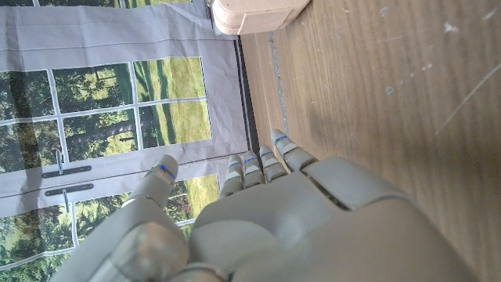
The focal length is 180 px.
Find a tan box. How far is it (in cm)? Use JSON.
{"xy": [244, 16], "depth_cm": 16.9}
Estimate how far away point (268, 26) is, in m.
0.197
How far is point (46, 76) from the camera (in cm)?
46.4
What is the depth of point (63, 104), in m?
0.472
